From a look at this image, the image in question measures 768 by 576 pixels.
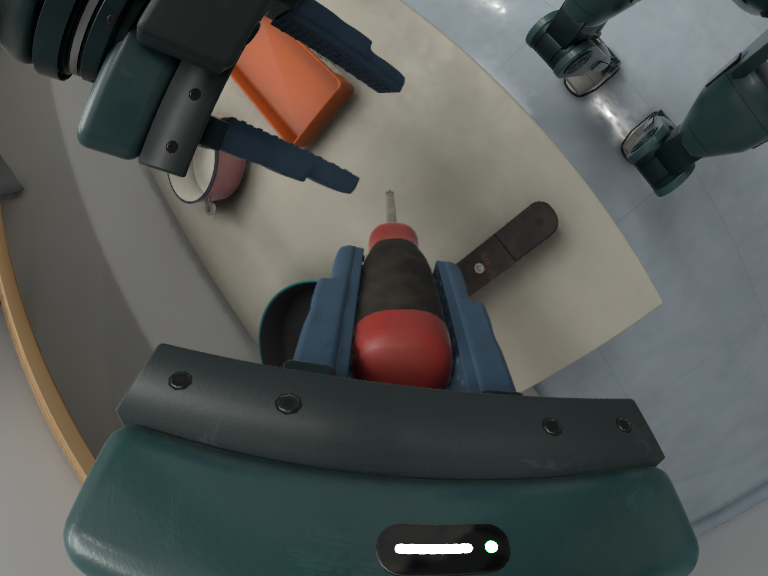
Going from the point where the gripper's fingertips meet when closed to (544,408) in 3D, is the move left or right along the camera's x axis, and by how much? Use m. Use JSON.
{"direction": "right", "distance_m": 0.028}

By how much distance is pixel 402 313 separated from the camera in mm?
100

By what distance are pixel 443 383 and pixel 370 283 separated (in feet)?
0.14

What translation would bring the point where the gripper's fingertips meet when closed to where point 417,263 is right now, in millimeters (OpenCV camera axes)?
(7, -3, -24)

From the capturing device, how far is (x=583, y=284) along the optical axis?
0.29 metres

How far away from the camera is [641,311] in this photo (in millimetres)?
269

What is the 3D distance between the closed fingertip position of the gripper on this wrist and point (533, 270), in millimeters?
202

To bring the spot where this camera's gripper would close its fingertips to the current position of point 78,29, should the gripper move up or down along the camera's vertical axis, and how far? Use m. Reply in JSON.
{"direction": "up", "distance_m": 0.078}

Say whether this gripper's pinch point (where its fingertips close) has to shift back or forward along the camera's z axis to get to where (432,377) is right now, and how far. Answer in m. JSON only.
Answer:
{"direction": "back", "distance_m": 0.058}

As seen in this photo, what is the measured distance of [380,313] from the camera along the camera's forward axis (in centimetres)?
10.1

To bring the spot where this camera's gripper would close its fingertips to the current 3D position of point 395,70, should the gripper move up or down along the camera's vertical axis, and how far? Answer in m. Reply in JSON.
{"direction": "up", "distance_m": 0.107}

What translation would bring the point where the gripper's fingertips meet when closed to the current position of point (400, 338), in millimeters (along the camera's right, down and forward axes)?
(-1, 19, -60)

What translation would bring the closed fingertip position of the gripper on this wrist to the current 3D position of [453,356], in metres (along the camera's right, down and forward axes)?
(0.015, 0.026, -0.050)

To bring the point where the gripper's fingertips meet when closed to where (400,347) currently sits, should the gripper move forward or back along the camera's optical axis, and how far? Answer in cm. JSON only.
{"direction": "back", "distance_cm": 6.0}

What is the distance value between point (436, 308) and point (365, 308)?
0.02 m

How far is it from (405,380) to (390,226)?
0.301 ft

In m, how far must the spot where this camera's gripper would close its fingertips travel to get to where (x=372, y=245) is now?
0.02

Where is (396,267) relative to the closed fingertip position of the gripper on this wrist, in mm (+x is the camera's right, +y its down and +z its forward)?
(-1, -1, -28)

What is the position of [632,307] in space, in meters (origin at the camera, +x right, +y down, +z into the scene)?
(0.226, 0.018, 0.272)

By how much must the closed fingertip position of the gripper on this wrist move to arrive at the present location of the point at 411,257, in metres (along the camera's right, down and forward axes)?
(0.005, -0.005, -0.020)
